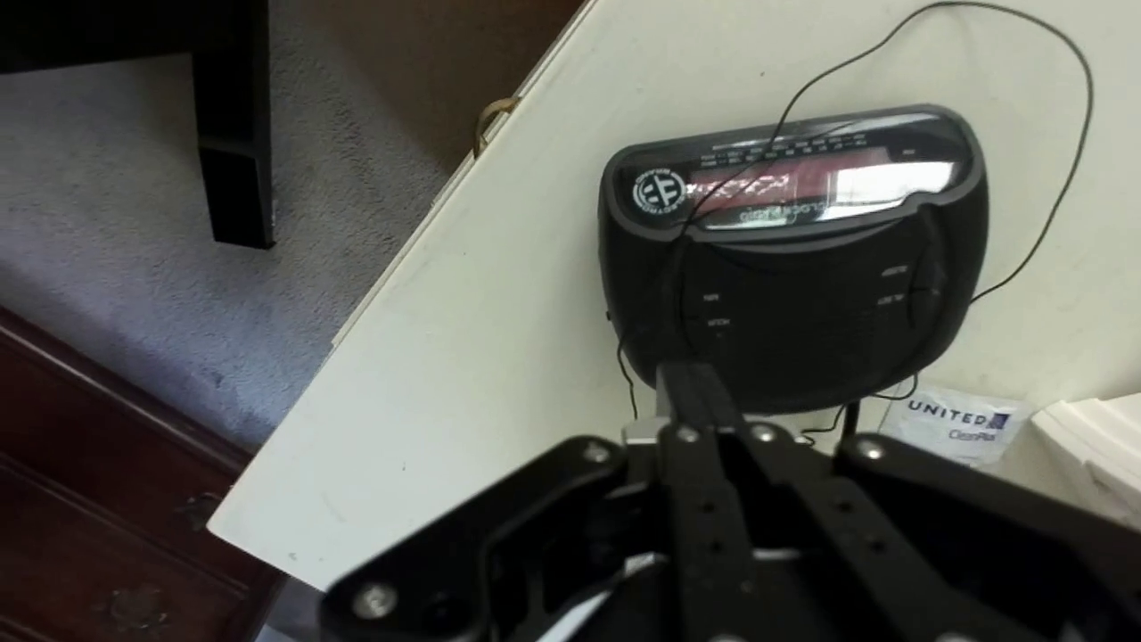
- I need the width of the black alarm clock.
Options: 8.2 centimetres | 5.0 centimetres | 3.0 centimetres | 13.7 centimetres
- 13.7 centimetres
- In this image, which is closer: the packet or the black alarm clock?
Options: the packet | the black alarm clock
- the black alarm clock
